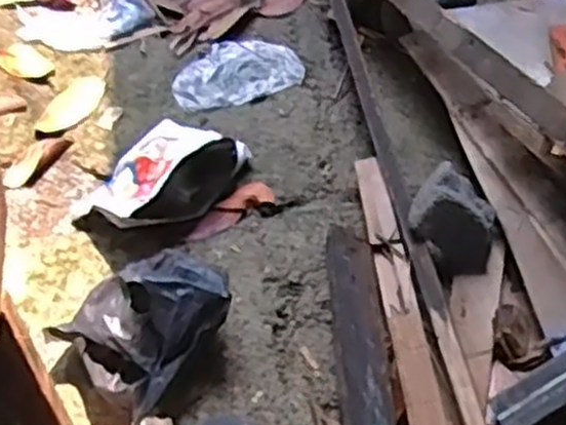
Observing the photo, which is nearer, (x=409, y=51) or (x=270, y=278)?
(x=270, y=278)

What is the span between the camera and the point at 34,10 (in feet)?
4.90

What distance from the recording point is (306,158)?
1.25 meters

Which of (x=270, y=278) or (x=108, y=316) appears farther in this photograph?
(x=270, y=278)

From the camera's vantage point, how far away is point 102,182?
125.5cm

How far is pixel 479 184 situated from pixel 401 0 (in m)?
0.32

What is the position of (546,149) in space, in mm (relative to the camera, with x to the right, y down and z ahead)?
(328, -79, 1016)

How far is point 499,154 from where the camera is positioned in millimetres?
1130

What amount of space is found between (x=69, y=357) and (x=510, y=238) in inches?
22.66

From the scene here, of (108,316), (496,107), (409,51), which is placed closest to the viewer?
(108,316)

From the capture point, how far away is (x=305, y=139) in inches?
50.33

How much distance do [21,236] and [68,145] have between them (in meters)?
0.18

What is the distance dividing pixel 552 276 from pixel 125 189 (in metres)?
0.59

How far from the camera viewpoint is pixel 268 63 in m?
1.38

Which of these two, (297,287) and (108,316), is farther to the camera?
(297,287)

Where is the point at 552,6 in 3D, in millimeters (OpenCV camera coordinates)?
(450, -344, 1362)

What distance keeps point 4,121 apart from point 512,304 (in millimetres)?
835

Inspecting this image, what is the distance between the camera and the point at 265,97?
1.34 m

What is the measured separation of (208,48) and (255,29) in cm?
10.0

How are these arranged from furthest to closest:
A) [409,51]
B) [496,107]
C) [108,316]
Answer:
1. [409,51]
2. [496,107]
3. [108,316]

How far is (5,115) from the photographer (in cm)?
133.2

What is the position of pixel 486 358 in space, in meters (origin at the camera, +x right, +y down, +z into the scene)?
(0.247, 0.177, 0.986)

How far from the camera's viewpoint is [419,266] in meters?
1.02
